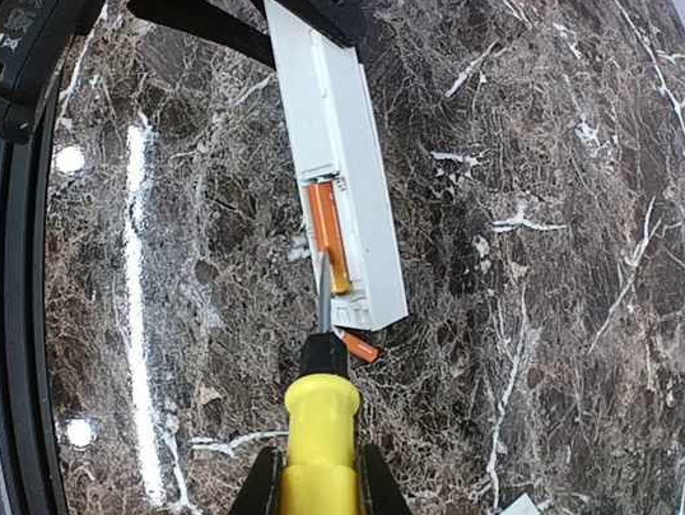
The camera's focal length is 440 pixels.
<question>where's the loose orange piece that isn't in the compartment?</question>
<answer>on the marbled surface, just below the white device</answer>
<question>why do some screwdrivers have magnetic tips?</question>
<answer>a magnetic tip holds the screw in place so it's less likely to drop.</answer>
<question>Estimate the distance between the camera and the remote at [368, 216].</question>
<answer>about 15.9cm</answer>
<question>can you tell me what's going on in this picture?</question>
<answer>a screwdriver is pointed at a battery in the open compartment of a white device, on a brown marbled surface with pale veins.</answer>
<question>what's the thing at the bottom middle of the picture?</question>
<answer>a screwdriver with a yellow handle</answer>
